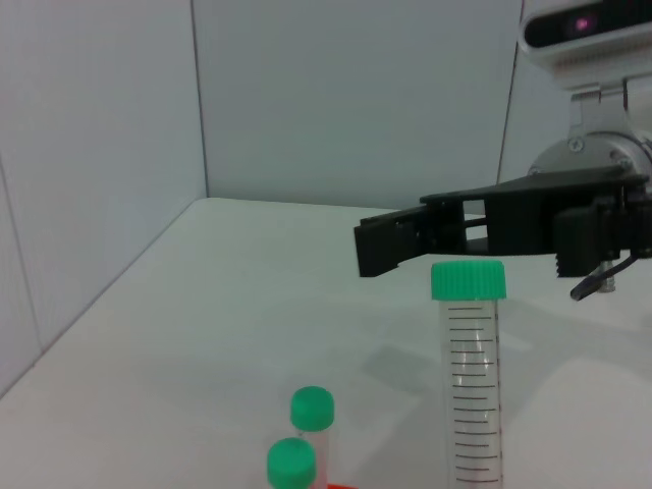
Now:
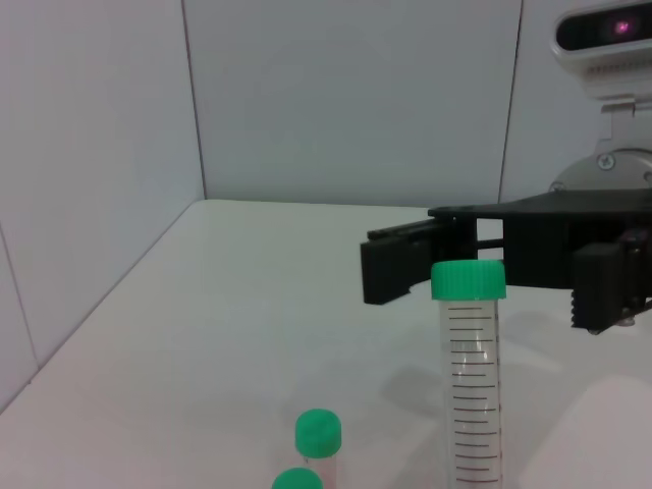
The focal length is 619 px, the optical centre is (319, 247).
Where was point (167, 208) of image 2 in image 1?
[169, 204]
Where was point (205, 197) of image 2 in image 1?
[207, 195]
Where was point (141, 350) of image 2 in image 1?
[142, 335]
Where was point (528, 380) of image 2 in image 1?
[513, 361]
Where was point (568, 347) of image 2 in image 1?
[554, 332]
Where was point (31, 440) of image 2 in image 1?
[36, 416]
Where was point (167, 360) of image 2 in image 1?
[167, 343]
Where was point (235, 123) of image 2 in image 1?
[235, 123]
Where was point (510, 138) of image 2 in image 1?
[502, 135]
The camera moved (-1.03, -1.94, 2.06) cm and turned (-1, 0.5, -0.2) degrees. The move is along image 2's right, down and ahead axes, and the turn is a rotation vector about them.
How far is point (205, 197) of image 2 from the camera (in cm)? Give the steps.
In image 1: (207, 195)
Lens distortion: small
Without the rotation = (207, 195) rotated by (1, -0.5, 0.2) degrees = (201, 184)
Shift in y = 184 − 197 = -13 px
Pixels from centre = 184 − 247 = -63 px
Depth = (focal length × move down − pixels from centre × move ahead) ÷ shift = (619 × (-1.94) − (-63) × 2.06) ÷ (-13) = (-1200.86 − (-129.78)) ÷ (-13) = -1071.08 ÷ (-13) = 82.4 cm
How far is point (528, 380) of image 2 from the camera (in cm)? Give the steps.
In image 1: (513, 361)
Lens distortion: small
Without the rotation = (513, 361) rotated by (1, -0.5, 0.2) degrees = (506, 350)
Shift in y = 350 − 380 = -30 px
Pixels from centre = 350 − 247 = 103 px
Depth = (focal length × move down − pixels from centre × move ahead) ÷ shift = (619 × (-1.94) − 103 × 2.06) ÷ (-30) = (-1200.86 − 212.18) ÷ (-30) = -1413.04 ÷ (-30) = 47.1 cm
